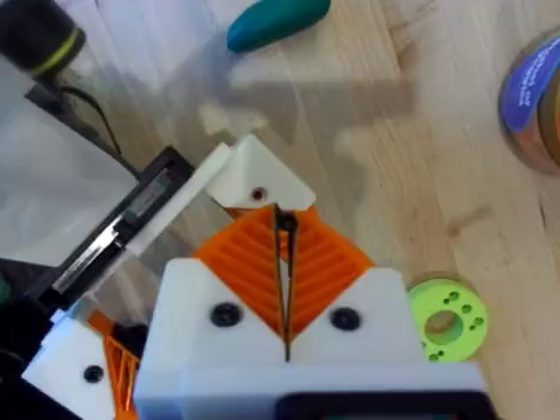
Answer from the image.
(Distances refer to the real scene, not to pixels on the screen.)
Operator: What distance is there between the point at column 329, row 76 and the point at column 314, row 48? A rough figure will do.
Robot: Straight line: 3 centimeters.
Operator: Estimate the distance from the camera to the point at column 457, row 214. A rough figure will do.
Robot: Depth: 41 centimeters.
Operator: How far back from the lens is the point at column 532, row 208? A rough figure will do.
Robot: It's about 41 centimeters away.
